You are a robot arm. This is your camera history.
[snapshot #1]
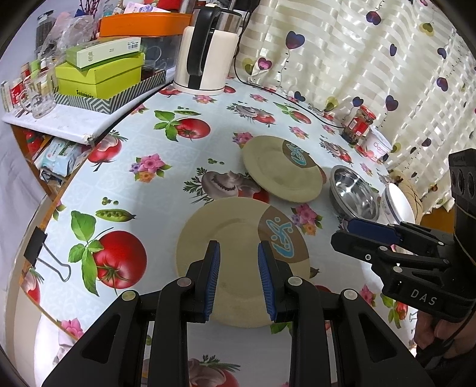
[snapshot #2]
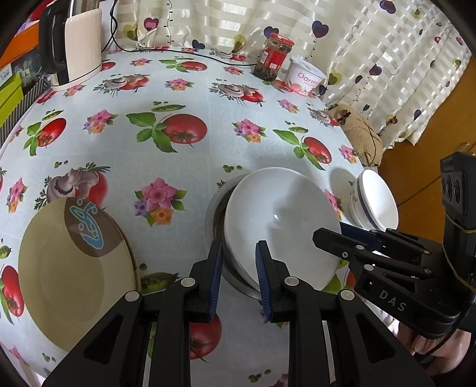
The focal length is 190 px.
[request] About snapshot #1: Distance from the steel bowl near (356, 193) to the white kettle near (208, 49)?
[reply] 43.8 cm.
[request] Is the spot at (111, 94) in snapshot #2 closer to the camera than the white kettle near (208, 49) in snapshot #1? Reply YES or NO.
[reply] YES.
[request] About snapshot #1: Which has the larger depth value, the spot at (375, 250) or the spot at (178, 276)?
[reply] The spot at (178, 276).
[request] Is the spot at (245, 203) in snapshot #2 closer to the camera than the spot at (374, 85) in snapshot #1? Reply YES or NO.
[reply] YES.
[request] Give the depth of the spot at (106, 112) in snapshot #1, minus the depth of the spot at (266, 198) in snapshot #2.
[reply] 11.9 cm.
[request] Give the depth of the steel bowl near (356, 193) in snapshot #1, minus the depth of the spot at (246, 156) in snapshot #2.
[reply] 6.0 cm.
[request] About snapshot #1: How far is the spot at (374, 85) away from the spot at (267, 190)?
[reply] 60.8 cm.
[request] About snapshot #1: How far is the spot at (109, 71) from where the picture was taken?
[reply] 25.2 cm.
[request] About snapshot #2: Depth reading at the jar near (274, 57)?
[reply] 35.9 cm.
